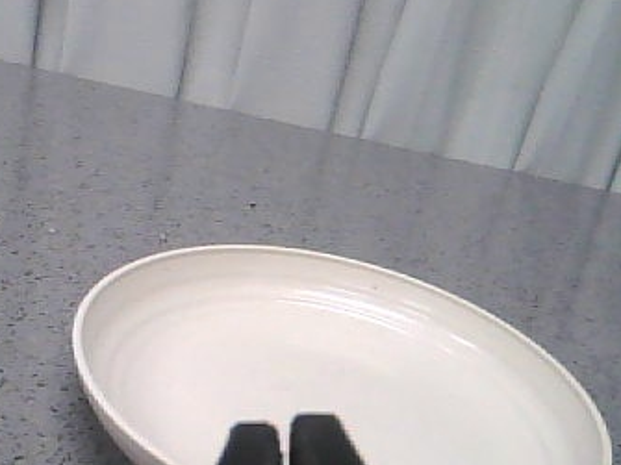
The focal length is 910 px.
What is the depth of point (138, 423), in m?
0.31
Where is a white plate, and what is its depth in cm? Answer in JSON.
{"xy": [338, 380], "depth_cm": 36.7}
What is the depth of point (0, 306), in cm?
38.6
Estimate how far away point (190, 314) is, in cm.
38.2
